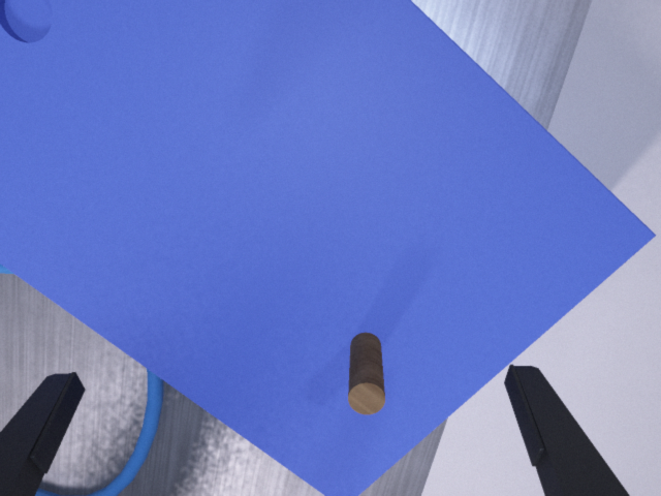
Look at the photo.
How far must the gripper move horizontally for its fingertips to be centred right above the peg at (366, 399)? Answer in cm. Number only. 2.8
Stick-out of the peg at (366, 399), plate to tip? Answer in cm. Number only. 3.0
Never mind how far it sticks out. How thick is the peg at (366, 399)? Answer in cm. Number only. 1.1
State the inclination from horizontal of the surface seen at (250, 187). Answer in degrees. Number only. 0
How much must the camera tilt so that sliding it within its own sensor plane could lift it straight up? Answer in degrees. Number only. 72
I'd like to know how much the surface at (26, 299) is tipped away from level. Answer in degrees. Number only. 0
